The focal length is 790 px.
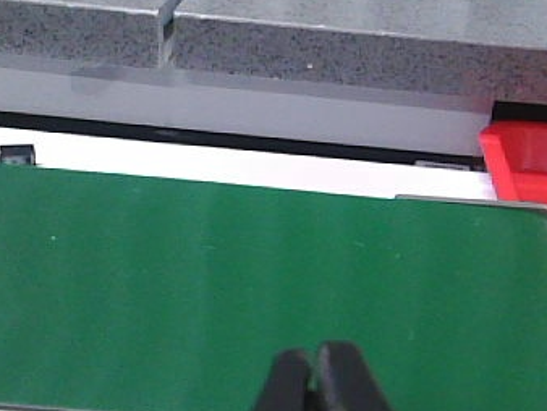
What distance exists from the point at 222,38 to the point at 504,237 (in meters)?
0.249

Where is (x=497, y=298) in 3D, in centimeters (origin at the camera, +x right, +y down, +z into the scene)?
(8.8, 3.7, 31.1)

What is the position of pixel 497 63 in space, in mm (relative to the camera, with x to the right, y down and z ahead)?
(144, -91, 504)

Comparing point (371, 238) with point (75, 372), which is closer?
point (75, 372)

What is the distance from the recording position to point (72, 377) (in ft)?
0.863

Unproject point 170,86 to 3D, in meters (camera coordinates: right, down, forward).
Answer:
(-0.071, -0.083, 0.557)

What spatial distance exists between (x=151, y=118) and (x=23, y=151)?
94 mm

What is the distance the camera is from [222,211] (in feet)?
1.169

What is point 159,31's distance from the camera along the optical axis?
0.519 m

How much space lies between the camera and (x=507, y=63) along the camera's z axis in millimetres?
503

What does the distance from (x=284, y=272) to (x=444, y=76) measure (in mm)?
247

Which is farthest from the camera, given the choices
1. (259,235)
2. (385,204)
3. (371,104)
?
(371,104)

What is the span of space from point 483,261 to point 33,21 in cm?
34.1

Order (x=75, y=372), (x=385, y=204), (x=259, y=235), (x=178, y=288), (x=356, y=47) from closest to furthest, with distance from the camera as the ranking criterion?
(x=75, y=372), (x=178, y=288), (x=259, y=235), (x=385, y=204), (x=356, y=47)

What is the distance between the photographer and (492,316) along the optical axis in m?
0.301

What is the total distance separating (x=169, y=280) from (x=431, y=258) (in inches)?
4.30

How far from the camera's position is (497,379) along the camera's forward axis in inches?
10.65

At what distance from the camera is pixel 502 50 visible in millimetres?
499

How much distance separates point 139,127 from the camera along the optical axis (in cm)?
57.9

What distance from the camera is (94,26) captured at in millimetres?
521

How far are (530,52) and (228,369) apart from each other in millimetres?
326

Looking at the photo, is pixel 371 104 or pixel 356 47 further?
pixel 371 104

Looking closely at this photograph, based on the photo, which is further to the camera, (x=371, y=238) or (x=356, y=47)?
(x=356, y=47)
